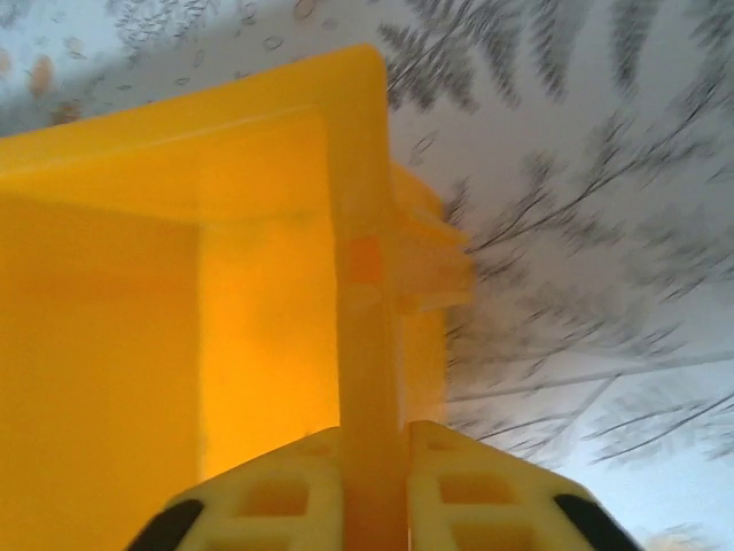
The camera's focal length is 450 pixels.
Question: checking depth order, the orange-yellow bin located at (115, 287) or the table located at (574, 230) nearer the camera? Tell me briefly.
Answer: The table is the nearer one.

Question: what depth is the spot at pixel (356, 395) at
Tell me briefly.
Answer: Its depth is about 2.6 in.

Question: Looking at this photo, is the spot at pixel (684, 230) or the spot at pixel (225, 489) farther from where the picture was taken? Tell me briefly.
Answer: The more distant is the spot at pixel (684, 230).

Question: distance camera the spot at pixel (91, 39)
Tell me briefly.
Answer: The depth is 8.6 in.

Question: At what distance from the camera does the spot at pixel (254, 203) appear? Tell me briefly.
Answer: I'd estimate 5.5 in.

